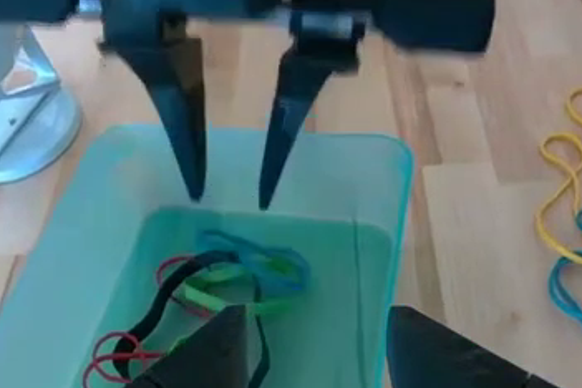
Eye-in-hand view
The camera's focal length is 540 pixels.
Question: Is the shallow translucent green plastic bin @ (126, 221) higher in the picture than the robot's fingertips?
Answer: yes

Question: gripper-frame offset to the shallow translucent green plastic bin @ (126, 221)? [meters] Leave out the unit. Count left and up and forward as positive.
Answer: [+0.105, -0.056, +0.237]

